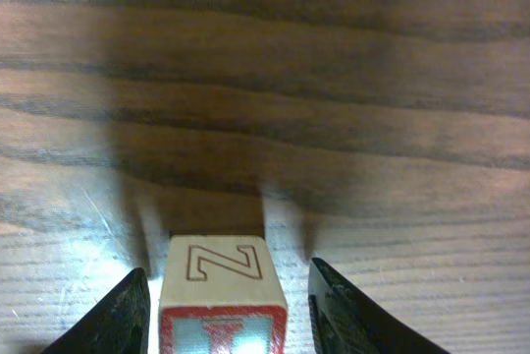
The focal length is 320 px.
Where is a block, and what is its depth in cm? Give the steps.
Pixel: (224, 309)
Edge pixels: (161, 295), (283, 295)
Apparent size = 283 - 161 = 122 px
Physical size ≈ 2.9 cm
Depth = focal length * physical size / apparent size = 320 * 2.9 / 122 = 7.6 cm
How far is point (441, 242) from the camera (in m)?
0.10
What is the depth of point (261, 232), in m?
0.10
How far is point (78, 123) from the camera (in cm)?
8.6
